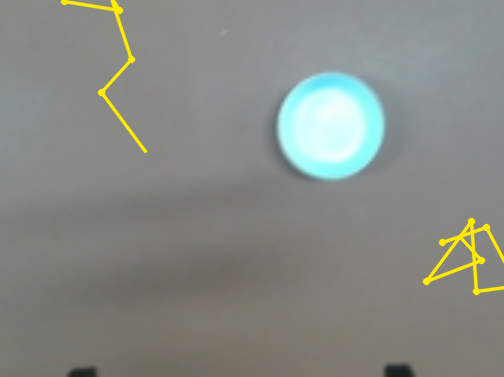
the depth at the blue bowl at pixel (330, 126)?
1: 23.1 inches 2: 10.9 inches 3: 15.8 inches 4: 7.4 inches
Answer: 1
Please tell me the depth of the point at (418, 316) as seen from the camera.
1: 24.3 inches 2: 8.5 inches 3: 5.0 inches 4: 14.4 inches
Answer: 1
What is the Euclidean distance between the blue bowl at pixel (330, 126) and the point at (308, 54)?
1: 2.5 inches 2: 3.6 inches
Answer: 2
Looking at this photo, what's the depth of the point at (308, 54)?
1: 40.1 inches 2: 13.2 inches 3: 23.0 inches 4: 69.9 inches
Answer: 3
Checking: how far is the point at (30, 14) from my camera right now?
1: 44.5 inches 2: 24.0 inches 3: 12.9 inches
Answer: 2
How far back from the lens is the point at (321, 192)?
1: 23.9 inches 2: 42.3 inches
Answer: 1
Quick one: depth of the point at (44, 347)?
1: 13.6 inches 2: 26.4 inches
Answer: 2
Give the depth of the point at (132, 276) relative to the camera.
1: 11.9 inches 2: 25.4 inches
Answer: 2
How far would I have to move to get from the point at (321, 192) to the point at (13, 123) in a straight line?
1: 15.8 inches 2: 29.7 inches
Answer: 1
